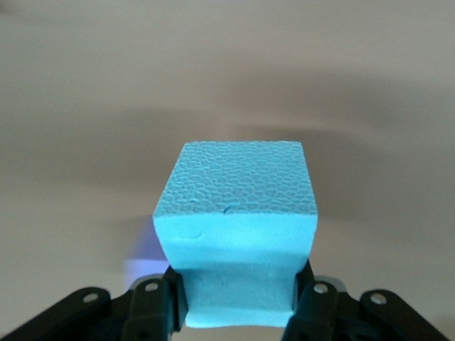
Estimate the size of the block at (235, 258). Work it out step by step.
Actual size ≈ 8.3 cm
Edges: (234, 142), (236, 325)
Size in the image = √((236 - 234)² + (325 - 142)²) = 183 px
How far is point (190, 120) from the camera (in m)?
0.267
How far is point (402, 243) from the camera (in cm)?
31.5
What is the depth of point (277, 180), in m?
0.132
